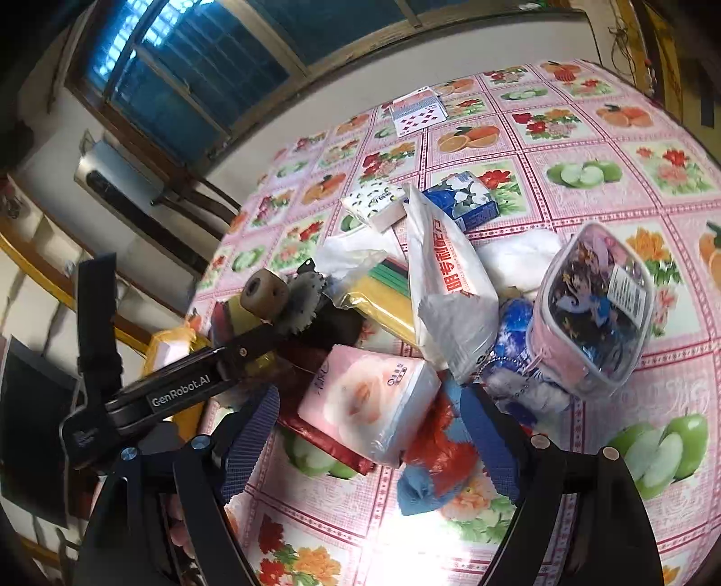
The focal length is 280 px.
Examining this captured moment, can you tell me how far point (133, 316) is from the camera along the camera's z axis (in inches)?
60.78

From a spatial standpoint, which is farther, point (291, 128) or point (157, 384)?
point (291, 128)

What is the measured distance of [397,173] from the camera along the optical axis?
0.33 m

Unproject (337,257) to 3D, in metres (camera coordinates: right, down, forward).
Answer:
(-0.029, -0.051, 0.263)

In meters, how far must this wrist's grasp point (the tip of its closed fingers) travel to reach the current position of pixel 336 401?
0.03

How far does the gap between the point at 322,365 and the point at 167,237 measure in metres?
2.01

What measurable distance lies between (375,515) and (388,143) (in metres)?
0.48

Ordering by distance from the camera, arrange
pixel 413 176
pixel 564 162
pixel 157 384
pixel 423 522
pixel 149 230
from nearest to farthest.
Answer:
pixel 157 384, pixel 423 522, pixel 564 162, pixel 413 176, pixel 149 230

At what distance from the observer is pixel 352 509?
159 mm

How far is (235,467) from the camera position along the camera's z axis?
0.219ft

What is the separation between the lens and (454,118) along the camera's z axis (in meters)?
0.34

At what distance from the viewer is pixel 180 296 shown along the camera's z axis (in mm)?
1933

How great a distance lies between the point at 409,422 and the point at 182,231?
2113mm

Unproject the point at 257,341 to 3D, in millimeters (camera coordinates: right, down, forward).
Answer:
(-71, 20, 169)

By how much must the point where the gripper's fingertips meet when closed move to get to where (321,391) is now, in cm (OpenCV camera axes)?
(-3.0, 1.3, 3.4)

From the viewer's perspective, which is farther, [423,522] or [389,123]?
[389,123]

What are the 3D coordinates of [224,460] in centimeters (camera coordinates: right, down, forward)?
(-4.2, 4.4, 6.4)

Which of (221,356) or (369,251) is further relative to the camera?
(369,251)

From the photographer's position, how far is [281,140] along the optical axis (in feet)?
4.22

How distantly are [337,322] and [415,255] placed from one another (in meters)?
0.09

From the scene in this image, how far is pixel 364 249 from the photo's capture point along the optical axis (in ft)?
0.92

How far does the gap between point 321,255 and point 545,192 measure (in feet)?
0.79

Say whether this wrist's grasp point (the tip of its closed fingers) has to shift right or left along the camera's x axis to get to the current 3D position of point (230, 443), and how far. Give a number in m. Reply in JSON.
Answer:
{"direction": "left", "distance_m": 0.043}

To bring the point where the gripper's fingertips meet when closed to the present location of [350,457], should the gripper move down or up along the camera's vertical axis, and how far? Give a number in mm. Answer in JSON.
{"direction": "down", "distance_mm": 62}

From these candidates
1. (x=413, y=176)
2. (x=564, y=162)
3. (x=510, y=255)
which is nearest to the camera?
(x=510, y=255)

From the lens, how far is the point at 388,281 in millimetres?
195

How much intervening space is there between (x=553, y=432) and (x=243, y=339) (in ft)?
0.65
